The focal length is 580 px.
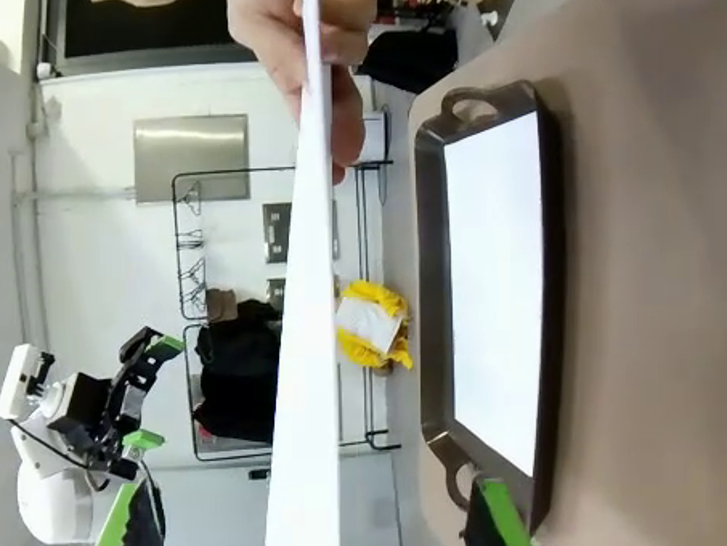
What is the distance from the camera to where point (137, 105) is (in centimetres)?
404.5

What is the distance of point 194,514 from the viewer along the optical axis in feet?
14.334

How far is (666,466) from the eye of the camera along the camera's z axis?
1.015 feet

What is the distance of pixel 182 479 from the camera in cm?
435.4

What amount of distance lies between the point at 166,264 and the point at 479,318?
3.917 m

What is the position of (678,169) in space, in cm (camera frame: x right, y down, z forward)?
(18.2, -6.2, 29.8)

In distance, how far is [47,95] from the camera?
3.908 meters

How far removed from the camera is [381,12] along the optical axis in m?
2.770

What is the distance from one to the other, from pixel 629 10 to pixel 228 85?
13.805 ft

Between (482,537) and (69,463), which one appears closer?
(482,537)

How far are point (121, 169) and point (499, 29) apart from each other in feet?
9.887

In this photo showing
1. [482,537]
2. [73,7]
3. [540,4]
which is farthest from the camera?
[73,7]

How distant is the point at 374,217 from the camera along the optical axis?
4.397 m

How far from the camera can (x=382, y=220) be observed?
4.406 metres

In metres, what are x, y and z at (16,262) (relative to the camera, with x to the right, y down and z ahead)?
(-2.398, -0.113, 3.523)

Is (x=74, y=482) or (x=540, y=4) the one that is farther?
(x=540, y=4)

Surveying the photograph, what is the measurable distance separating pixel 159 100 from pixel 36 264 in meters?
1.553

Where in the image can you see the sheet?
[308, 402]
